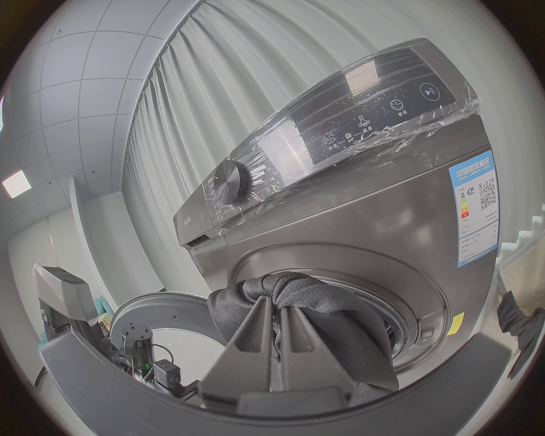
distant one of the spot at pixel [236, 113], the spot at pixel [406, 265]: The spot at pixel [236, 113].
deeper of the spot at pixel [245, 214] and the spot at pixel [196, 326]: The spot at pixel [196, 326].
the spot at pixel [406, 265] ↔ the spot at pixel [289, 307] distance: 14.9 cm.
